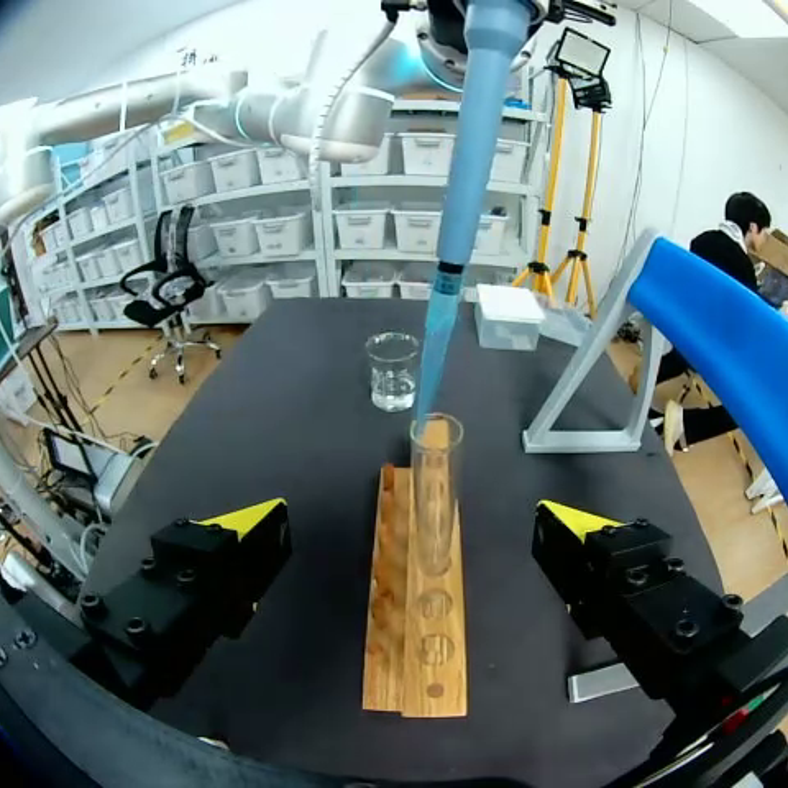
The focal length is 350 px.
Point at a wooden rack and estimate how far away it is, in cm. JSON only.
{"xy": [417, 600], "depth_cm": 18.2}
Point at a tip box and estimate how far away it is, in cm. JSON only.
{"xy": [511, 316], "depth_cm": 53.9}
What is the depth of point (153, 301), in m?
1.502
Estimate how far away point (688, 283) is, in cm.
18.7
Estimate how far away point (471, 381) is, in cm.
50.1
